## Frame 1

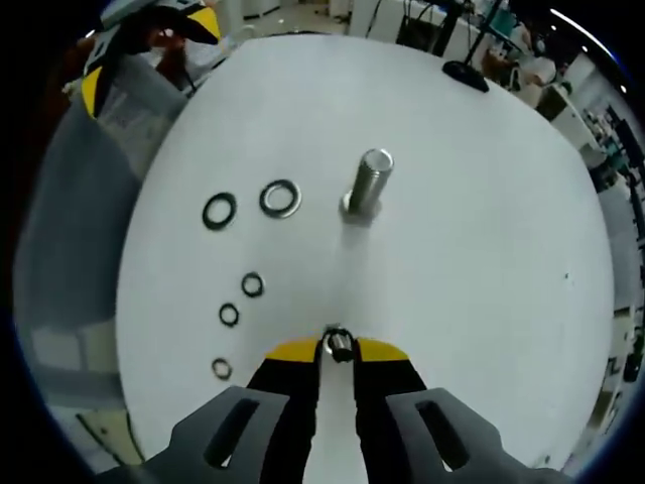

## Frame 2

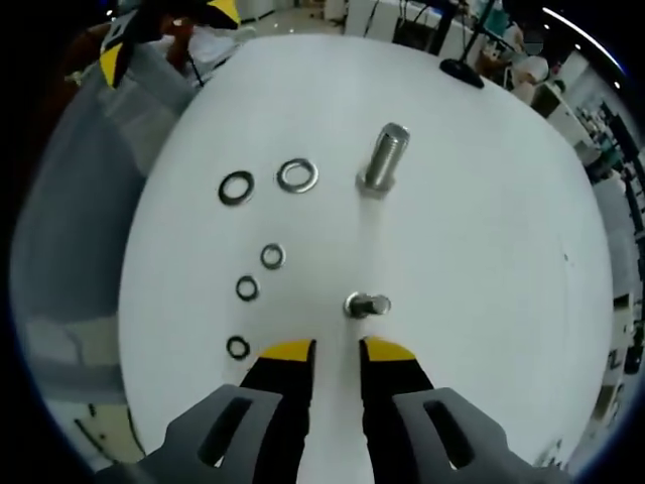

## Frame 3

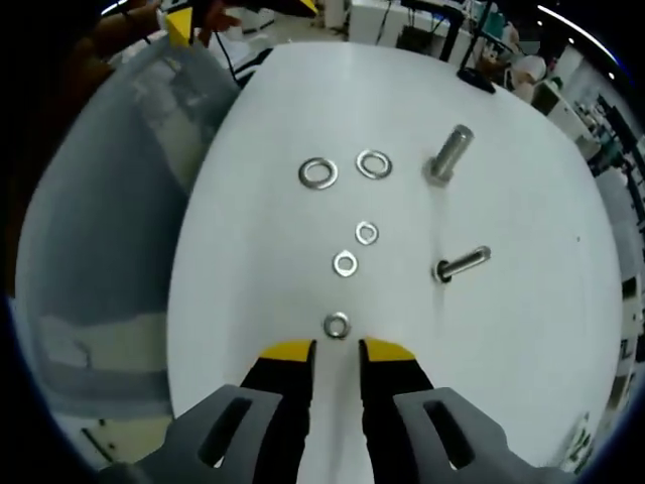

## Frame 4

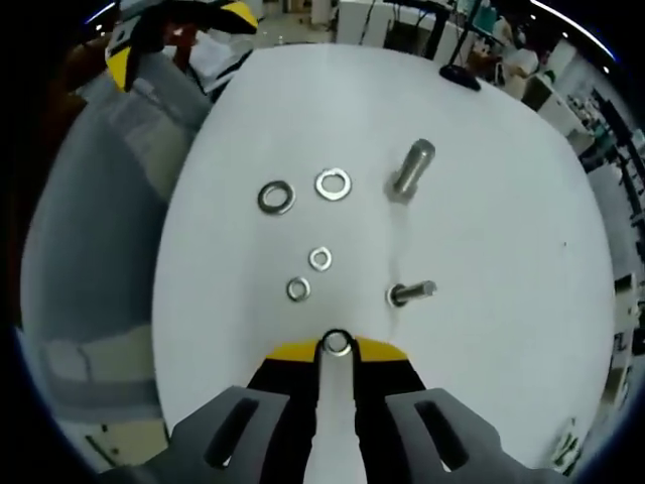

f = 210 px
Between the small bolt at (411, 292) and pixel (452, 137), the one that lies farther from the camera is pixel (452, 137).
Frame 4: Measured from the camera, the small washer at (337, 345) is 12 cm away.
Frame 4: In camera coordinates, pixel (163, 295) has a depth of 16 cm.
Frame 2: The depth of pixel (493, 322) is 15 cm.
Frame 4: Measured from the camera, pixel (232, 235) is 18 cm away.
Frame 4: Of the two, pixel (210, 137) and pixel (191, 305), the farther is pixel (210, 137).
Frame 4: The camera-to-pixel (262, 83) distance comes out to 26 cm.
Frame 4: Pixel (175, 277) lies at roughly 17 cm from the camera.
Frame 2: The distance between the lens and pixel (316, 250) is 16 cm.
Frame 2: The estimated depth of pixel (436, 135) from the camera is 21 cm.
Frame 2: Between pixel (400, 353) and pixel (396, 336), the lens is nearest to pixel (400, 353).
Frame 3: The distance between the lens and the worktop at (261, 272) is 16 cm.
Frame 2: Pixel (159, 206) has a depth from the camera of 16 cm.
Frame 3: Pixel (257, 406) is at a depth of 5 cm.
